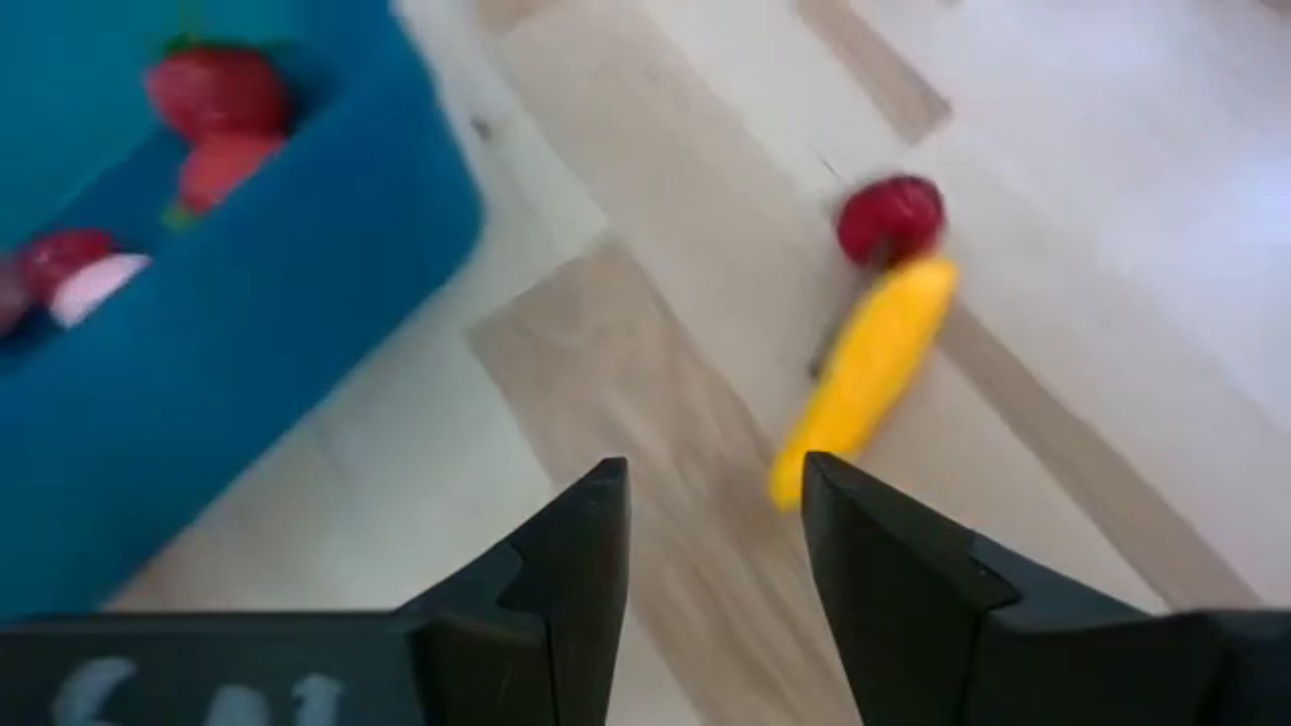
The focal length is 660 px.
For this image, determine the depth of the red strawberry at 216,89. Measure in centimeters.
16.2
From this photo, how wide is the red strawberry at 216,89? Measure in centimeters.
2.2
